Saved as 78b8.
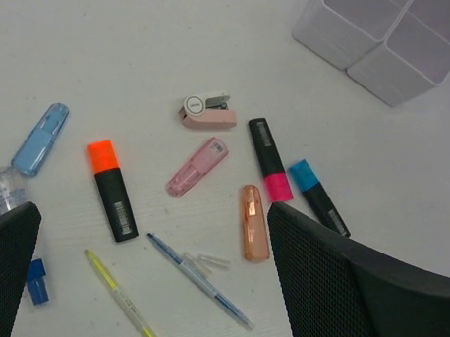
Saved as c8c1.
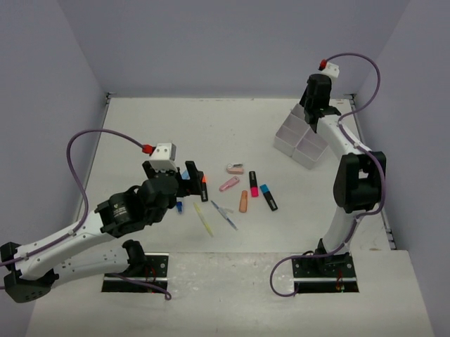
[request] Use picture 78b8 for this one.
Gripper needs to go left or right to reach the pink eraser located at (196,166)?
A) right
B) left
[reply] A) right
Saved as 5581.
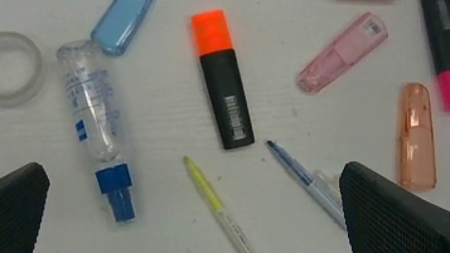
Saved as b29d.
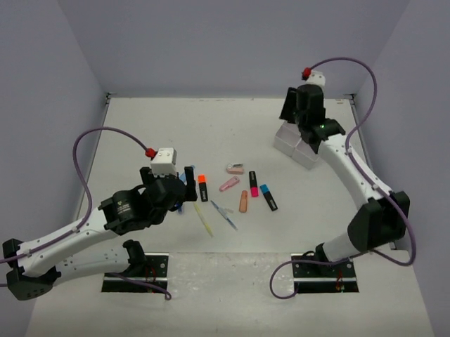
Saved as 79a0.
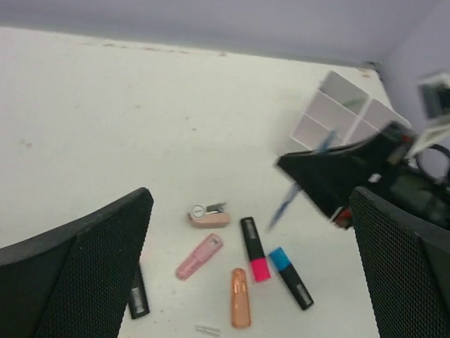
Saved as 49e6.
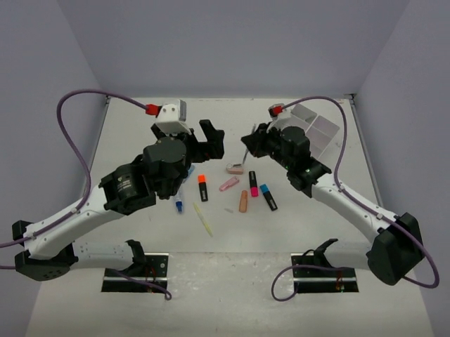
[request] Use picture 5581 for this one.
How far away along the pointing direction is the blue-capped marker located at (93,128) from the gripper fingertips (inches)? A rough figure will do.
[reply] 5 inches.
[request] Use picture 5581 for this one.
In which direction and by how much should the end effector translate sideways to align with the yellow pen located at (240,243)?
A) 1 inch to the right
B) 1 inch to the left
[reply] A) 1 inch to the right
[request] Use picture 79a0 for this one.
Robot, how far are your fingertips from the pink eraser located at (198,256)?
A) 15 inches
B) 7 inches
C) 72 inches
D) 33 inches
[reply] A) 15 inches
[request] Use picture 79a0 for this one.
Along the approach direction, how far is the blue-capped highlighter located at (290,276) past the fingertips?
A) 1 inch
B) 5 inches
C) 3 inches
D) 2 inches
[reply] B) 5 inches
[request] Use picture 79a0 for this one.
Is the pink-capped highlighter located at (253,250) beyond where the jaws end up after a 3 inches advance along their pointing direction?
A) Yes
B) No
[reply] A) Yes
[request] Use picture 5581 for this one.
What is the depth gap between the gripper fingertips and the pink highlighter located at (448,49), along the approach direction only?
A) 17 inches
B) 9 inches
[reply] B) 9 inches
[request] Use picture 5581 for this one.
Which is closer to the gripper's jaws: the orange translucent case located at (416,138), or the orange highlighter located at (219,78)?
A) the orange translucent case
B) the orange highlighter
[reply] B) the orange highlighter
